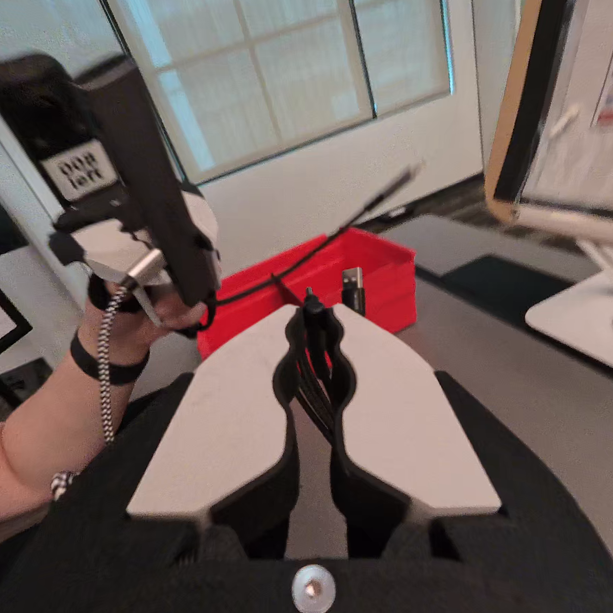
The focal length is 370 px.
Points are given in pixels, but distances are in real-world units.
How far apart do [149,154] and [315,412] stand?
0.393ft

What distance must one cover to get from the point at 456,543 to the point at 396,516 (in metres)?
0.011

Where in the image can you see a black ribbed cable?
(315, 395)

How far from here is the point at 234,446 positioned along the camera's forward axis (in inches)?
2.92

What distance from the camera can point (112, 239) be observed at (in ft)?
0.685

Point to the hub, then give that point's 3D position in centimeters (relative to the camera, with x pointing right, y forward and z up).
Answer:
[164, 213], at (-6.0, 16.5, 3.9)

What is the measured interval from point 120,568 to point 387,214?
3250 mm

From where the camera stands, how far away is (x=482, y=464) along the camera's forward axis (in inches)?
2.68

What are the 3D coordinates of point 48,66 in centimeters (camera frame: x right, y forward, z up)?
(-14.8, 23.2, 13.7)

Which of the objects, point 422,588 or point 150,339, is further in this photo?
point 150,339

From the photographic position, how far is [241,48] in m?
2.643

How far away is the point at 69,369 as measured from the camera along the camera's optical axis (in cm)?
36.1

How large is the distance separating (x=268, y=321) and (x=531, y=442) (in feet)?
0.988

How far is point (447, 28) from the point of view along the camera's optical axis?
115.22 inches

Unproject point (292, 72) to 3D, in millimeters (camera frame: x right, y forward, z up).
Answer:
(-84, 2780, 1639)

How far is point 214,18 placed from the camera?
100.28 inches

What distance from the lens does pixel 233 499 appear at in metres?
0.064
